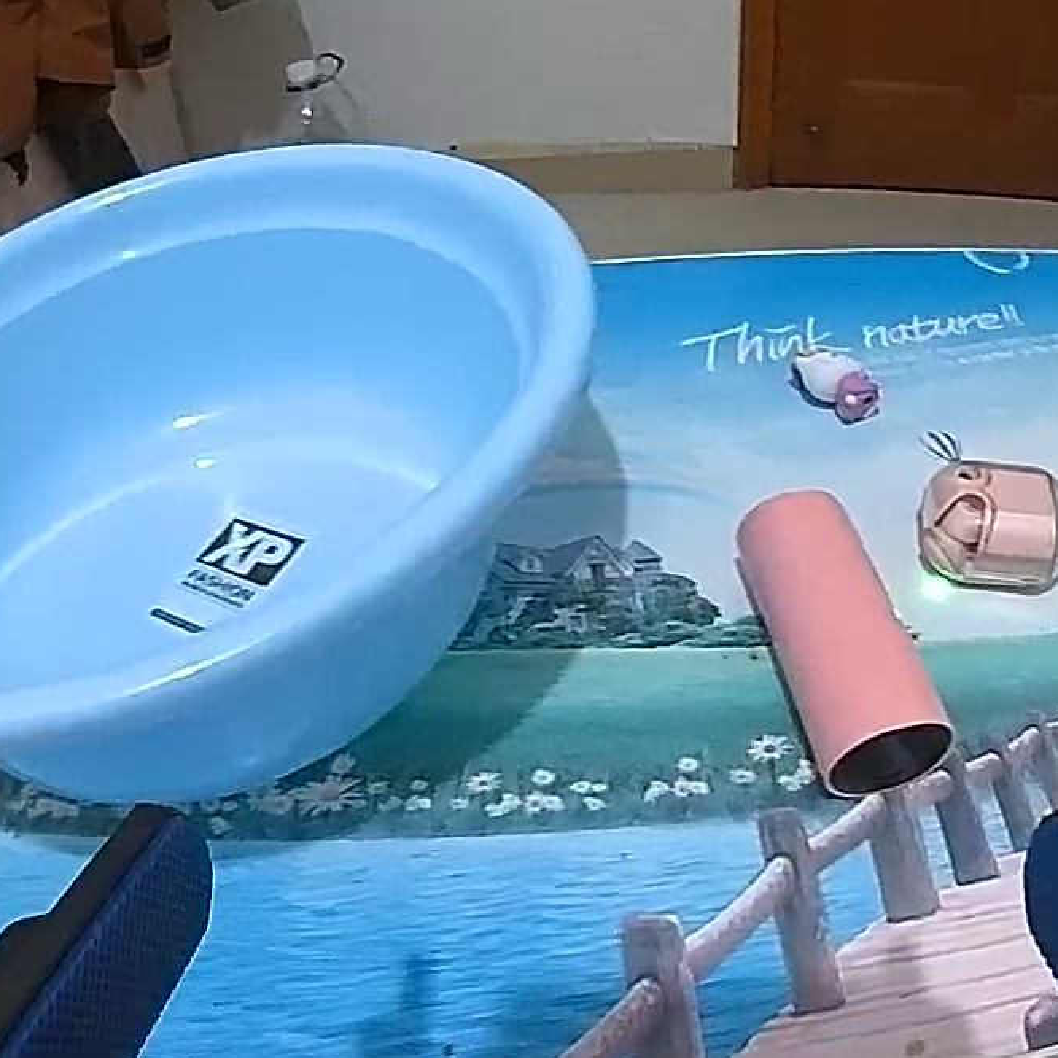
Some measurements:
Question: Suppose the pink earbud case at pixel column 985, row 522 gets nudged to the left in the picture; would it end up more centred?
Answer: yes

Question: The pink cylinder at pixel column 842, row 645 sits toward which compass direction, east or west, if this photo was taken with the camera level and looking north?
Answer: east

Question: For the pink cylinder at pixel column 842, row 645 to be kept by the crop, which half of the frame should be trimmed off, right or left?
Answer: left

